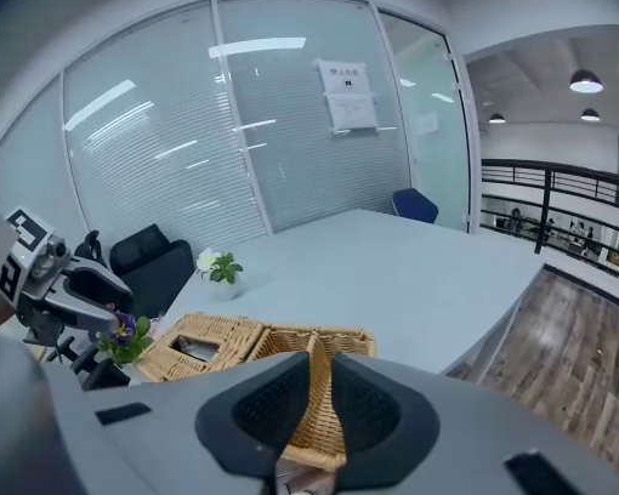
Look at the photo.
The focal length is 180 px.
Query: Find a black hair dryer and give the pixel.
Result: The camera can't see the black hair dryer from here.
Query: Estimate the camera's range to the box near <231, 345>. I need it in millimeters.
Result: ~192 millimeters
